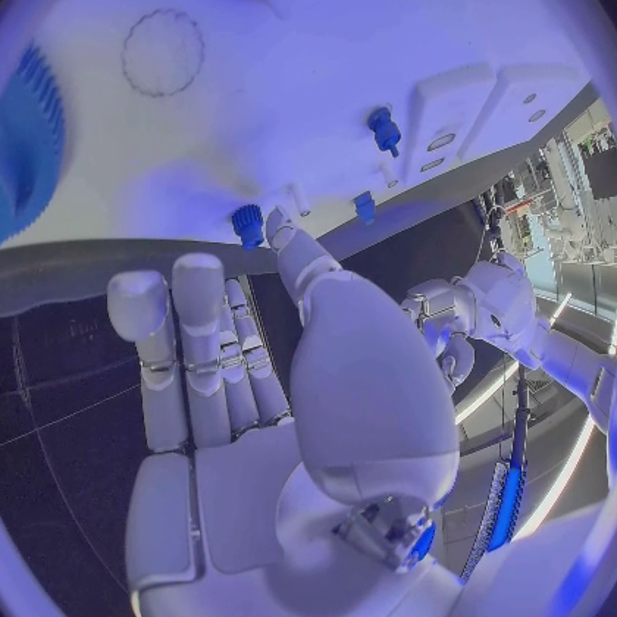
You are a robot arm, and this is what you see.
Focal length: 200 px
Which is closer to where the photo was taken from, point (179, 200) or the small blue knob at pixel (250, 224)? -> Point (179, 200)
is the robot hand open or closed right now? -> the hand is open, with its fingers extended.
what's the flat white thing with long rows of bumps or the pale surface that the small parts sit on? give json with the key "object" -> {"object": "white table"}
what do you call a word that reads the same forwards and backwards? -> a palindrome
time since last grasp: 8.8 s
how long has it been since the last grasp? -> it's been 8.8 s since the last grasp.
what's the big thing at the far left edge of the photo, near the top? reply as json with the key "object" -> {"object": "blue gear"}
